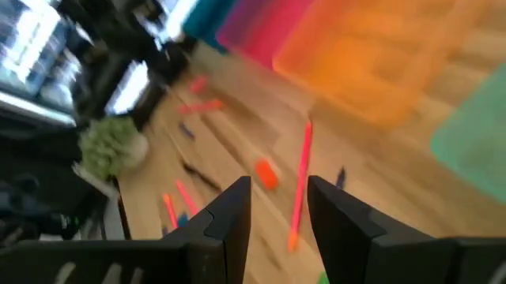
* **gripper lateral delta to the teal bin at 468,146:** 19.8 cm to the right
* **TCP to the teal bin at 468,146 along tool axis:** 13.9 cm
